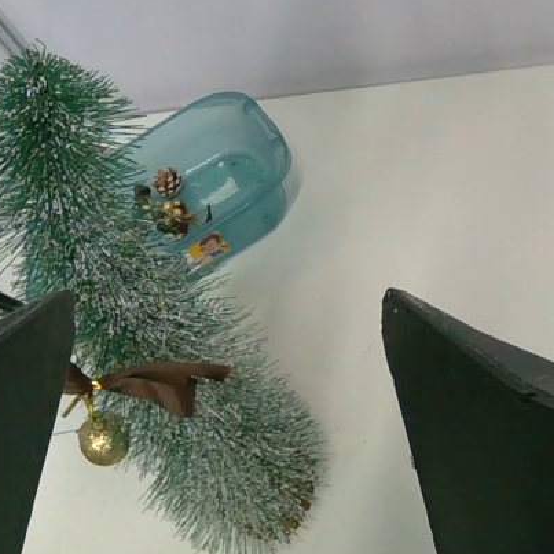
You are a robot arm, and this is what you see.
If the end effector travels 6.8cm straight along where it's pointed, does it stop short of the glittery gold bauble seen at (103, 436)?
No
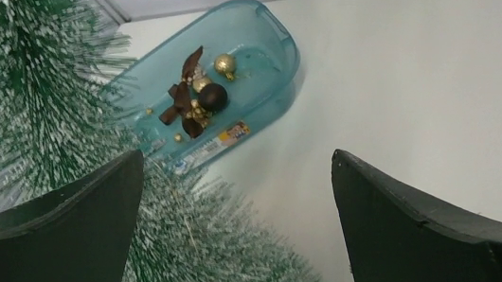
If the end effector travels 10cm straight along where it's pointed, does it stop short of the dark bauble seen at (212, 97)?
Yes
